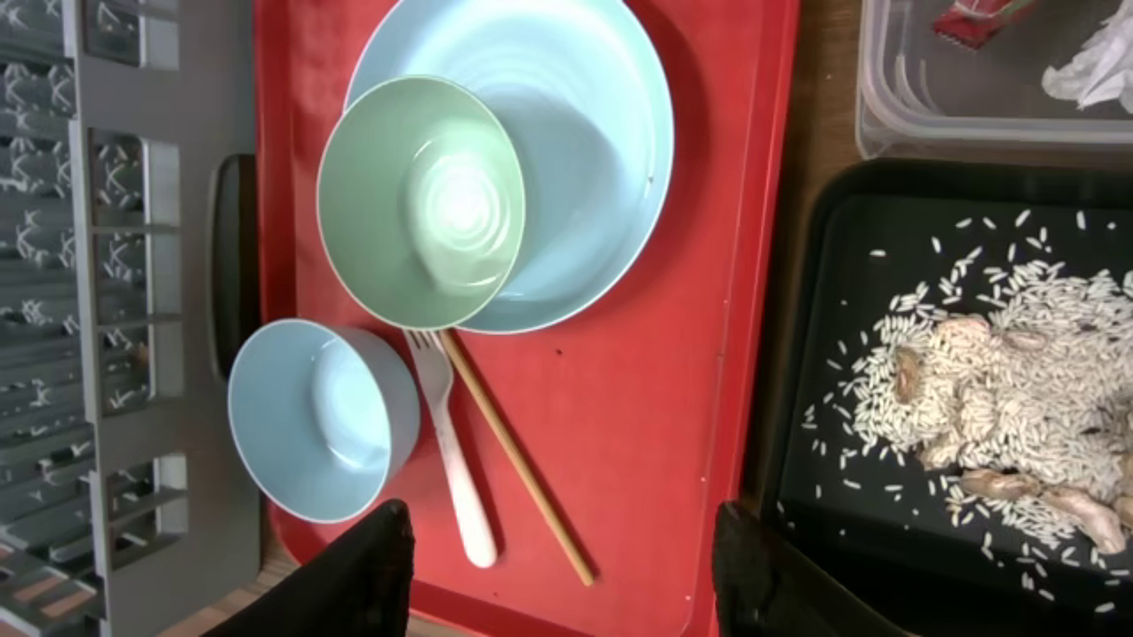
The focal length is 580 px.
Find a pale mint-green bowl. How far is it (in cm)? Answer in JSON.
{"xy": [422, 206], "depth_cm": 32.1}
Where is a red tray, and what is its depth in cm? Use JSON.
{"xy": [620, 386], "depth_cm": 29.9}
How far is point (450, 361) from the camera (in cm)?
33.0
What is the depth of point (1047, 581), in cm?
24.5
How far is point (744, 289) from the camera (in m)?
0.265
